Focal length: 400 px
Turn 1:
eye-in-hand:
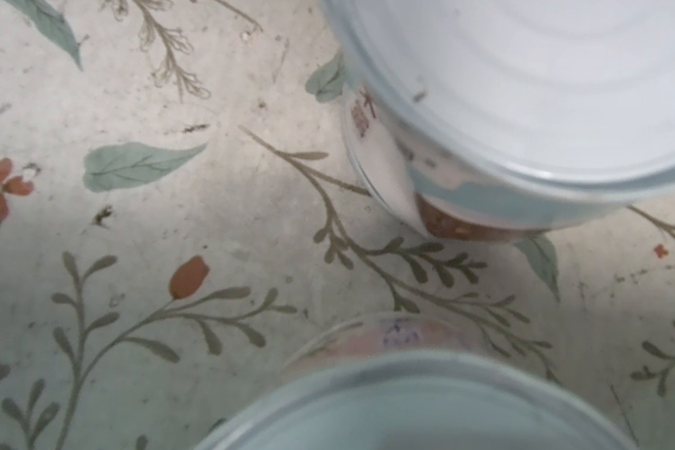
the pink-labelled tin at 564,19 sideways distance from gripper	right 24 millimetres
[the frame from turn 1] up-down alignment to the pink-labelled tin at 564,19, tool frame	up 85 millimetres
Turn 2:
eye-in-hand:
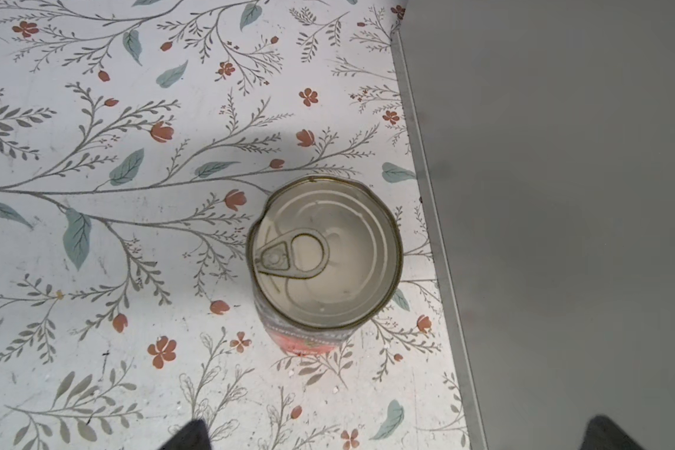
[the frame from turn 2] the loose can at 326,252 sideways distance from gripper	left 31 millimetres
